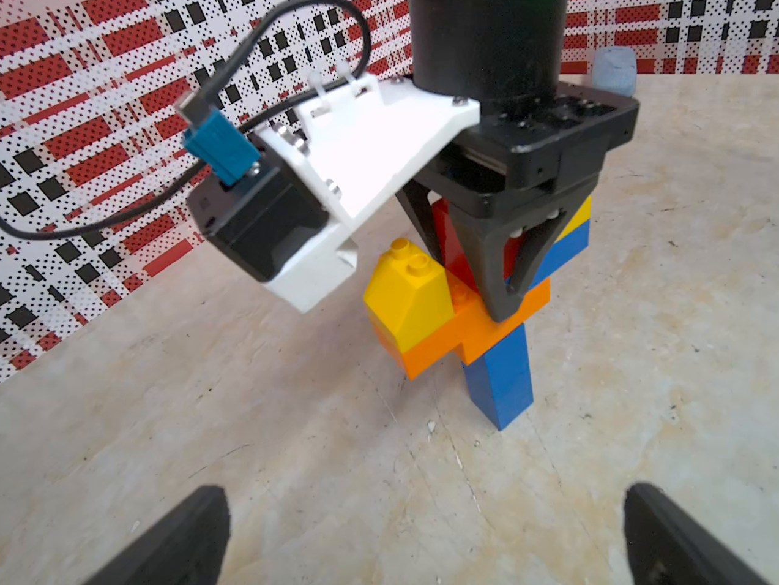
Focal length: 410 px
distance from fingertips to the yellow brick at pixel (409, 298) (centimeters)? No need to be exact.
9

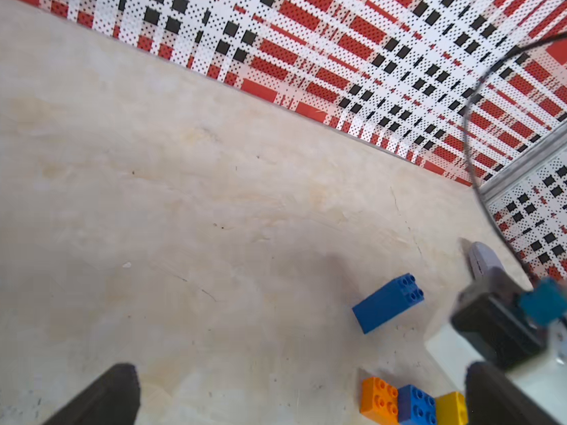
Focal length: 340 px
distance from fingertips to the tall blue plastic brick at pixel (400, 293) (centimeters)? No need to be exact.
30

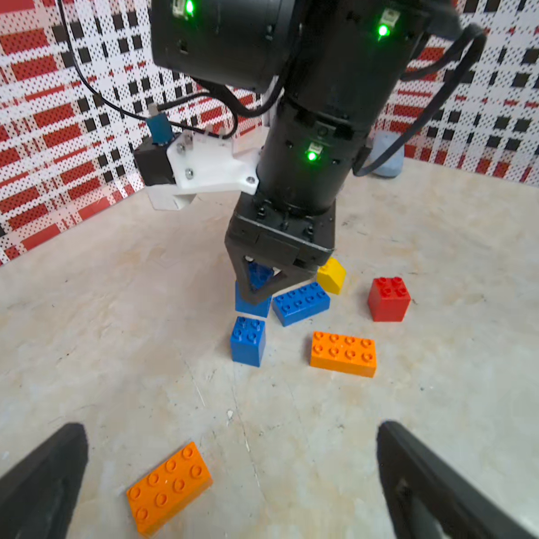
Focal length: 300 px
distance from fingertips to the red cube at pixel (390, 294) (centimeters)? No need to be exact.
30

